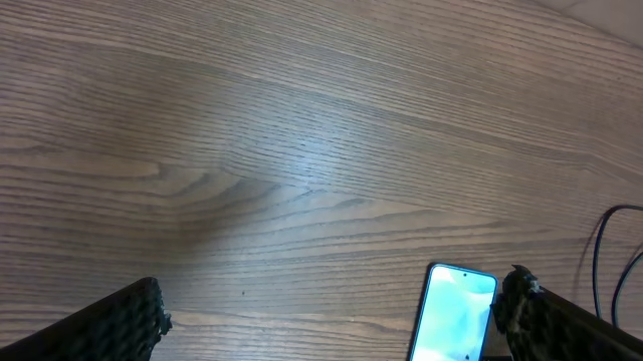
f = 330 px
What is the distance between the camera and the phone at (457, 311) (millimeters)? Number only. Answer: 355
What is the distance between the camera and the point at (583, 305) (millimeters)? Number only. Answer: 426
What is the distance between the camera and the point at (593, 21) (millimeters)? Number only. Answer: 395
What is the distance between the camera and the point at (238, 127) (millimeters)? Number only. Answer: 285
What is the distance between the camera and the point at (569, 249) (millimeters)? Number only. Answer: 411
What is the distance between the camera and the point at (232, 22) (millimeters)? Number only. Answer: 278
